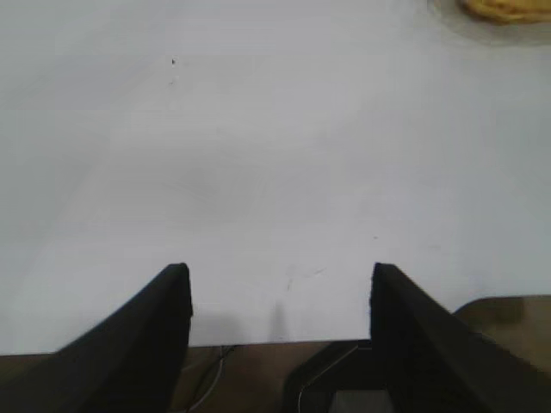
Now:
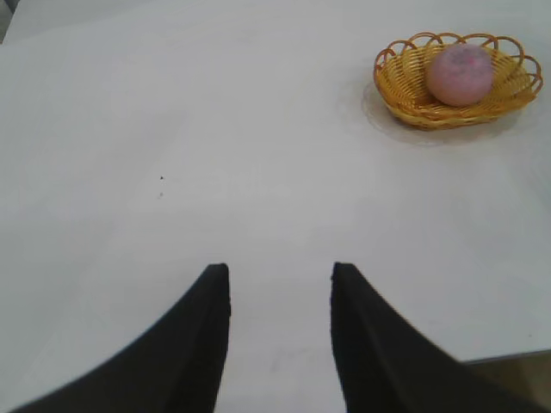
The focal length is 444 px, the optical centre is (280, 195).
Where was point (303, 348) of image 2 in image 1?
[322, 271]
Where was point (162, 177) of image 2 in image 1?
[173, 61]
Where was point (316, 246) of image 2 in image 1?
[346, 160]
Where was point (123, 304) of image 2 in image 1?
[132, 206]
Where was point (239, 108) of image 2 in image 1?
out of view
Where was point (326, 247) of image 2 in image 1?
[358, 162]
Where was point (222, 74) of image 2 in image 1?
out of view
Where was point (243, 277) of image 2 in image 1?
[262, 189]
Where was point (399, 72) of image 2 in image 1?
out of view
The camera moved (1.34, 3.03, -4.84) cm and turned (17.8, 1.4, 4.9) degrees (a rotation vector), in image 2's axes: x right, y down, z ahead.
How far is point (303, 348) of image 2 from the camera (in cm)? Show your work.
In image 1: (322, 271)
Lens distortion: small
With the camera's turn undone = (322, 271) rotated by (-17.8, -1.4, -4.9) degrees = (328, 422)
Parallax in y = 422 - 348 = 74 px
Pixels from centre = 422 - 195 = 227 px
Depth = (focal length * move down - pixels from centre * move ahead) / parallax = (444 * 3.03 - 227 * (-4.84)) / 74 = (1345.32 - (-1098.68)) / 74 = 2444 / 74 = 33.0 cm
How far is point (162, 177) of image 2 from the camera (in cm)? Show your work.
In image 1: (173, 61)
Lens distortion: small
With the camera's turn undone = (173, 61) rotated by (-17.8, -1.4, -4.9) degrees = (161, 212)
Parallax in y = 212 - 177 = 35 px
Pixels from centre = 212 - 195 = 17 px
Depth = (focal length * move down - pixels from centre * move ahead) / parallax = (444 * 3.03 - 17 * (-4.84)) / 35 = (1345.32 - (-82.28)) / 35 = 1427.6 / 35 = 40.8 cm
